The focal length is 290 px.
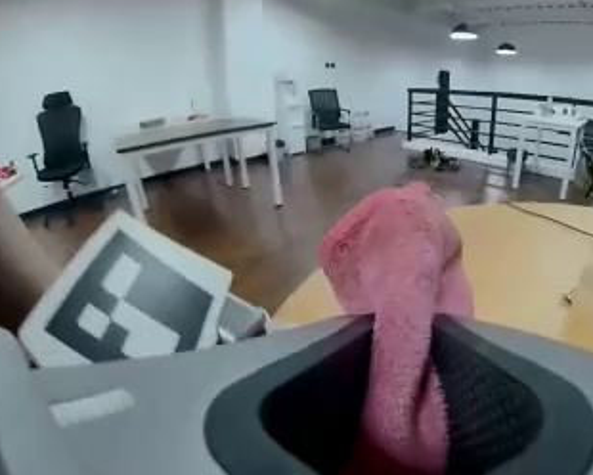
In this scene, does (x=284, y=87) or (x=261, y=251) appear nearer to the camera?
(x=261, y=251)

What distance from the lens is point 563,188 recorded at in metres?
1.873

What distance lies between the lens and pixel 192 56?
3293 mm

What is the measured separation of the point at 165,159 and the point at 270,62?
1899 mm

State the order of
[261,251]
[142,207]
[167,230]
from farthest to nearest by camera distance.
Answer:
[142,207] → [167,230] → [261,251]

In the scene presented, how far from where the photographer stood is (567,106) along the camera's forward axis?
1653mm

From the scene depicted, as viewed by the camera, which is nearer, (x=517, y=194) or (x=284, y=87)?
(x=517, y=194)

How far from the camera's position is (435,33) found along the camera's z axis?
4374 millimetres

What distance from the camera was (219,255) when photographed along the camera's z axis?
2164mm

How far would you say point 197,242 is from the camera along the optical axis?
2376 millimetres

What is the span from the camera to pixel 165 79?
3.293 m

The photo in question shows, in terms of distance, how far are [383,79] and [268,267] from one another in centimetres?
424.3

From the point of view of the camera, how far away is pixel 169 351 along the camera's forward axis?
12.2cm

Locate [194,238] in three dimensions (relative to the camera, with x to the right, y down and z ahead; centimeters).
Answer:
(-81.3, 2.0, 244.9)

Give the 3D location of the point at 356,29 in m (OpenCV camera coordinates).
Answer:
(0.761, -3.371, 3.953)

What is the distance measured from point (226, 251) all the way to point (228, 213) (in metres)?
0.650

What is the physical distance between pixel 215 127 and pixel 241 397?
2.689 meters

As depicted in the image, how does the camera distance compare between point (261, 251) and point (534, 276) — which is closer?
point (534, 276)

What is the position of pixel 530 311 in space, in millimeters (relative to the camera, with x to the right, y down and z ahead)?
(322, 126, 329)

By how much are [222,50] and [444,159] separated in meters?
3.153

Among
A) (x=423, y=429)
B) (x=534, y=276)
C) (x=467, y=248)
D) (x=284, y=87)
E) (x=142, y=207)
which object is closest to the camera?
(x=423, y=429)

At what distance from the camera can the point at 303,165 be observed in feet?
12.443

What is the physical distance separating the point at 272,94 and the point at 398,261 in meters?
4.161
